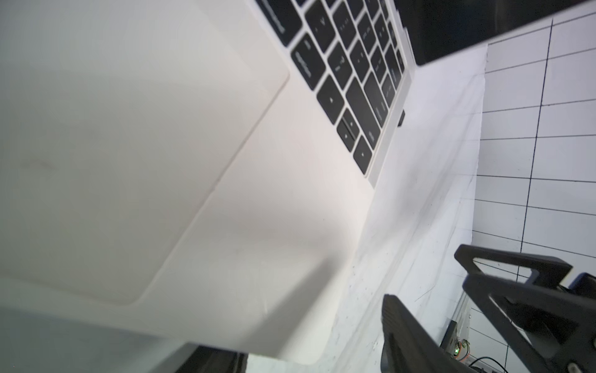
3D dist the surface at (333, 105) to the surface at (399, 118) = 9.1 centimeters
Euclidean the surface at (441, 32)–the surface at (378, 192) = 13.8 centimeters
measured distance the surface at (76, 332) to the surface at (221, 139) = 6.6 centimeters
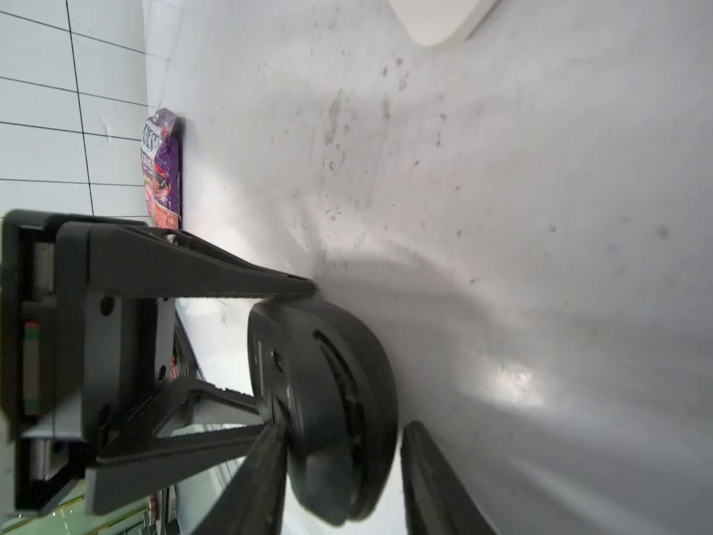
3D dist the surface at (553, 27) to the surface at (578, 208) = 3.6 centimeters
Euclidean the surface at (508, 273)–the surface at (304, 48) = 12.7 centimeters
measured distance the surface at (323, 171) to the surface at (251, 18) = 11.8 centimeters
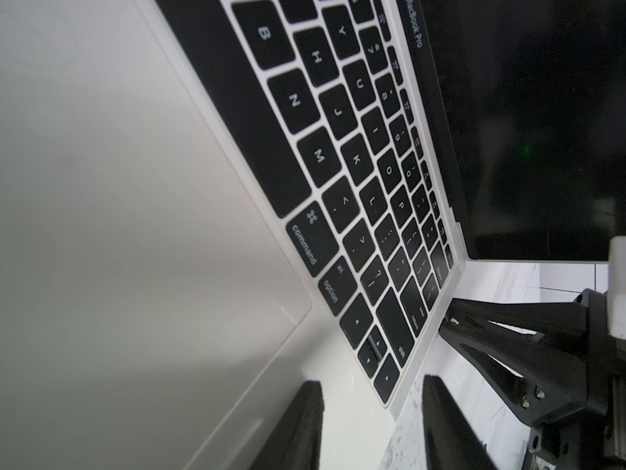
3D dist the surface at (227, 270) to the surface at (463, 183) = 15.3 centimeters
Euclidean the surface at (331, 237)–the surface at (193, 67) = 6.4 centimeters
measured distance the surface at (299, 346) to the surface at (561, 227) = 16.9 centimeters
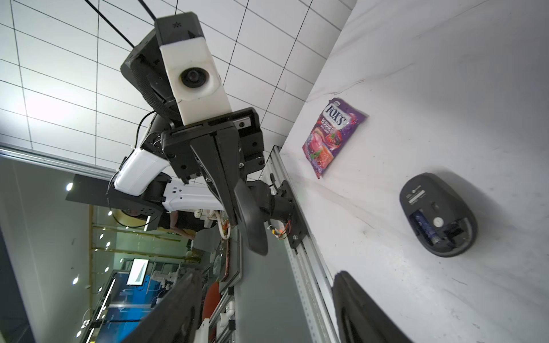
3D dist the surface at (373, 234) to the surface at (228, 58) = 59.7 centimeters
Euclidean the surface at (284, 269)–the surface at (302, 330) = 13.5 centimeters
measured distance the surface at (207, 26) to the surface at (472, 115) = 62.5 centimeters
